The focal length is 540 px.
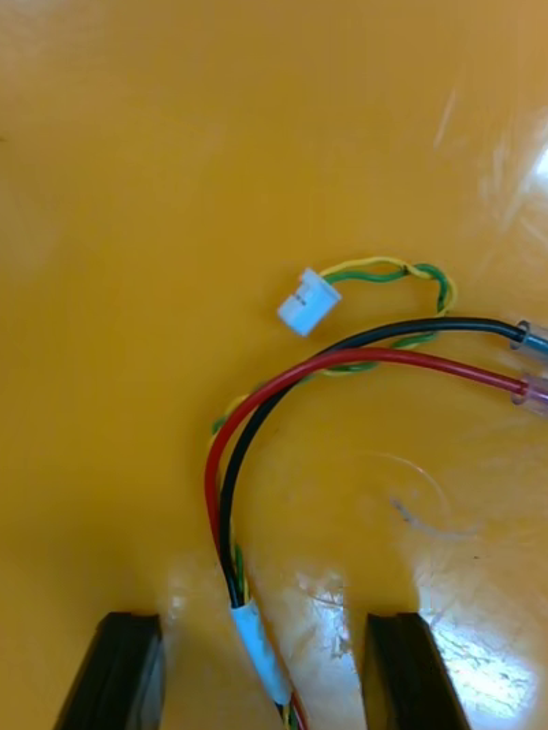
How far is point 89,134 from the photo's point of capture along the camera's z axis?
2.92 inches

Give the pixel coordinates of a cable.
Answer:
(360,356)

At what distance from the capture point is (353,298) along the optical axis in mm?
81

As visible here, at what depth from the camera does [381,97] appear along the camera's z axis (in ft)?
0.240

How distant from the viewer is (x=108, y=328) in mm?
83

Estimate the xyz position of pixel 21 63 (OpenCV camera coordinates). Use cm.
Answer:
(-3.4, -4.1, 7.2)

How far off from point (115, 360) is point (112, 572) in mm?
40

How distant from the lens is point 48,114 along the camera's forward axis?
0.073 m

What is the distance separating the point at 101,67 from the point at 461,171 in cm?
5.1

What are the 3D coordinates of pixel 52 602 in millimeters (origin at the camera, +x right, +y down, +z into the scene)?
(-41, 44, 98)

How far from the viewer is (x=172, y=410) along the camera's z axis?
8.7 centimetres

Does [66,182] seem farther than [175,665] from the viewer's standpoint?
No

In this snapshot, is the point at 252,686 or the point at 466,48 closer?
the point at 466,48

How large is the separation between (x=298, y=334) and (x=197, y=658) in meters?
0.066

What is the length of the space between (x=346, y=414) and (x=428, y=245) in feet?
0.095

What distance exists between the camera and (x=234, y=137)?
0.245 feet

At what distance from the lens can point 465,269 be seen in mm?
80
